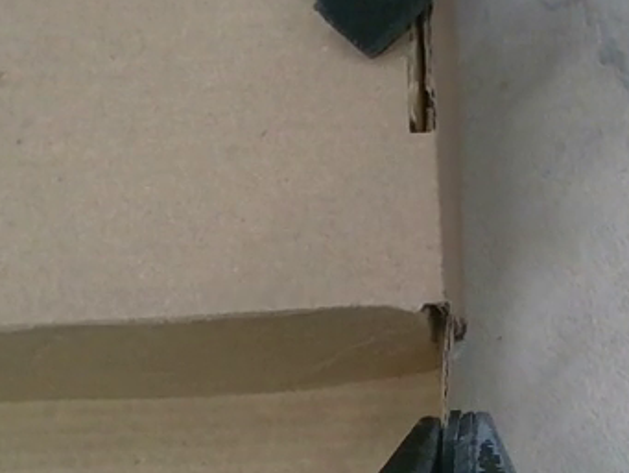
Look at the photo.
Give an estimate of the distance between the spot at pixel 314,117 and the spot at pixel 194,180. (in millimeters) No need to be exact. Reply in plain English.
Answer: About 23 mm, straight-line.
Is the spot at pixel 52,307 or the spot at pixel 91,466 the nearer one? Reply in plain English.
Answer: The spot at pixel 52,307 is nearer.
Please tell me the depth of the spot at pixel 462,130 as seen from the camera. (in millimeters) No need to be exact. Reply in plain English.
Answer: 191 mm, roughly.
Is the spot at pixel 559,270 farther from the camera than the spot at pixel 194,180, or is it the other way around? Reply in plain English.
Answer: The spot at pixel 559,270 is further.
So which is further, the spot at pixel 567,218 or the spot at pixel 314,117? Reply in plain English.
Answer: The spot at pixel 567,218, I'd say.
